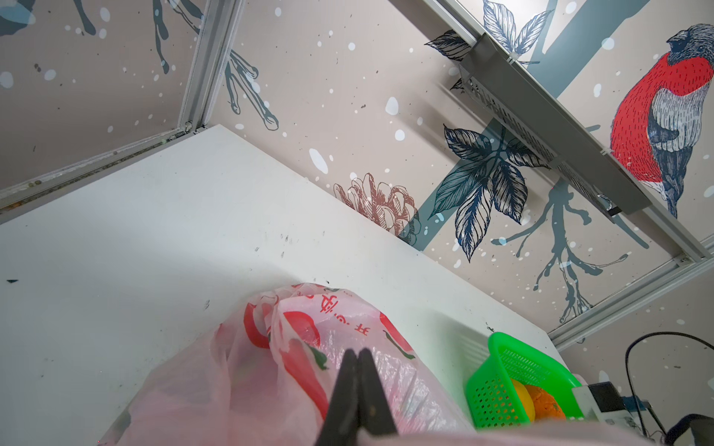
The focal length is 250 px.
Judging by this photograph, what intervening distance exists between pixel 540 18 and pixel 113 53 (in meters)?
0.691

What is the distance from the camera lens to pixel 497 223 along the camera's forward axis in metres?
0.672

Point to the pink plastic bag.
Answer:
(270, 367)

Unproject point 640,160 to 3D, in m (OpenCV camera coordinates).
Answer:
(0.648, -0.120, 0.570)

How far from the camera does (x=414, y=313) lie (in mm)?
492

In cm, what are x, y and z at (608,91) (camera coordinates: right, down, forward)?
(51.9, -24.1, 51.3)

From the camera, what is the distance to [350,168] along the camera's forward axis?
61.6cm

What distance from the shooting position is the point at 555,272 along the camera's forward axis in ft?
2.414

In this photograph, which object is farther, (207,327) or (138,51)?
(138,51)

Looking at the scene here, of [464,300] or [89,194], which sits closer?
[89,194]

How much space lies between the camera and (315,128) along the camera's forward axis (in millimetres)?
574

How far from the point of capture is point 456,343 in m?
0.503

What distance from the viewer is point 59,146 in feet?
1.068

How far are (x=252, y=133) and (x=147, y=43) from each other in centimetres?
23.1

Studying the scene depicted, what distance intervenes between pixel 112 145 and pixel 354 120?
0.434 metres

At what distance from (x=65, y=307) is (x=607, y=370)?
112.6 centimetres

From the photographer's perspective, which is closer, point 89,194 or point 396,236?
point 89,194

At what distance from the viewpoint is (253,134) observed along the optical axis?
0.583 meters
